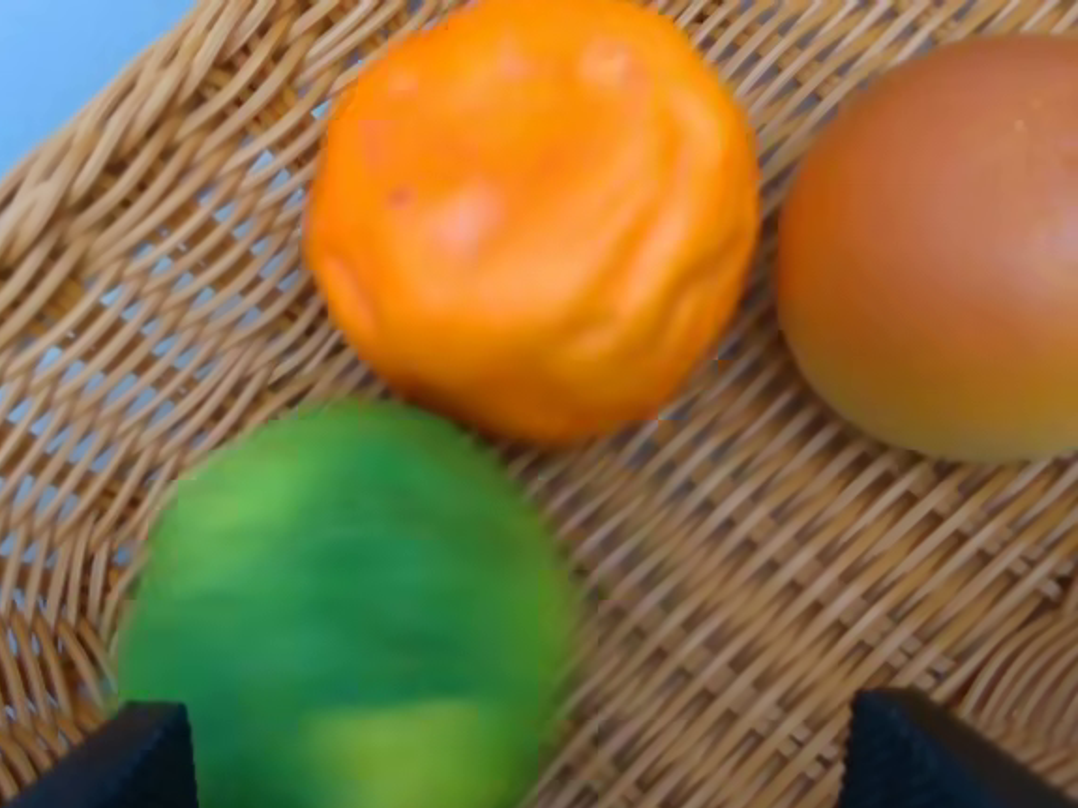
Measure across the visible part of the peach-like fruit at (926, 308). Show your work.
True size: about 5.8 cm
Edges: (926, 55), (926, 454)
Apparent size = 454 - 55 = 399 px
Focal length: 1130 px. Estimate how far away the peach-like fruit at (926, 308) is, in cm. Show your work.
Distance = focal length * true size / apparent size = 1130 * 5.8 / 399 = 16.4 cm
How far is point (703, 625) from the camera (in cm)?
19.1
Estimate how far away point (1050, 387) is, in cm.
15.2
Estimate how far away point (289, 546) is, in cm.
14.0
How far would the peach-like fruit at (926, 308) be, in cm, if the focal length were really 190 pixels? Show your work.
Distance = focal length * true size / apparent size = 190 * 5.8 / 399 = 2.8 cm
